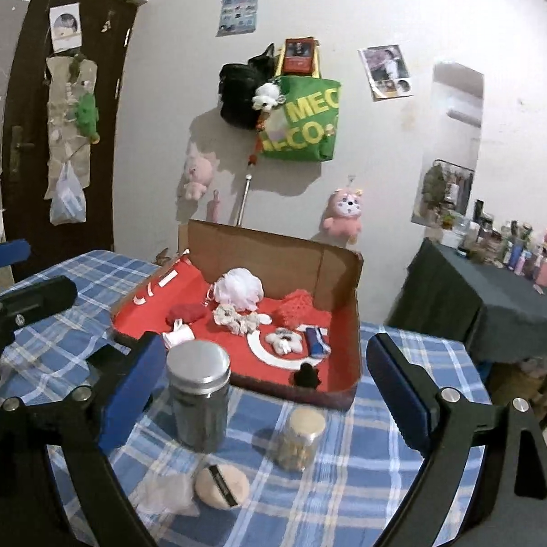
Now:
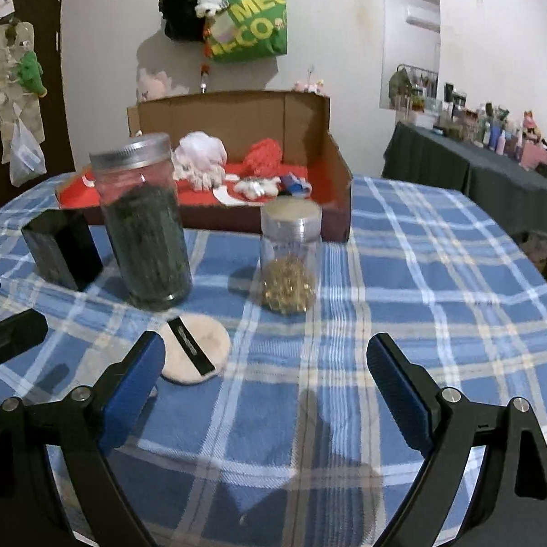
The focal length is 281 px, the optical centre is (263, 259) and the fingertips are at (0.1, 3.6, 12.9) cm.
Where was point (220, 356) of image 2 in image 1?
[242, 497]
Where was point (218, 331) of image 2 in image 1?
[242, 480]
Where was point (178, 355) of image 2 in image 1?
[214, 490]
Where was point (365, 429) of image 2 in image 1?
out of view
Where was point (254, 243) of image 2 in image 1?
[276, 408]
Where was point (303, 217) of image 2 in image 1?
[315, 432]
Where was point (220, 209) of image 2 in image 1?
[254, 380]
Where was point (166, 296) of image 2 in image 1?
[207, 445]
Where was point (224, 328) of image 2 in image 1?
[246, 477]
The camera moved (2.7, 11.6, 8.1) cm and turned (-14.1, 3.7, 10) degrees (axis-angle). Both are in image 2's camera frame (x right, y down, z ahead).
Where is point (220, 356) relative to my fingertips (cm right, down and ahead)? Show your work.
Same point in image 1: (242, 497)
Lens distortion: too large to triangulate
Depth by eye ≈ 16.3 cm
Right of the camera ≈ -2.7 cm
Down from the camera ≈ 5.9 cm
Offset = (right, down, depth) - fingertips = (-2.7, 5.9, 16.3) - (0.1, 3.6, 12.9) = (-2.8, 2.3, 3.4) cm
Would the fingertips close on that exact spot? no
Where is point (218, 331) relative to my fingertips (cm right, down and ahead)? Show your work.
Same point in image 1: (242, 480)
Lens distortion: too large to triangulate
Depth by eye ≈ 18.0 cm
Right of the camera = (x - centre x) × depth / focal length = (218 - 263) × 18.0 / 281 = -2.9 cm
Down from the camera = (y - centre y) × depth / focal length = (331 - 259) × 18.0 / 281 = 4.6 cm
Offset = (right, down, depth) - fingertips = (-2.9, 4.6, 18.0) - (0.1, 3.6, 12.9) = (-3.0, 1.0, 5.1) cm
Would the fingertips close on that exact spot? no
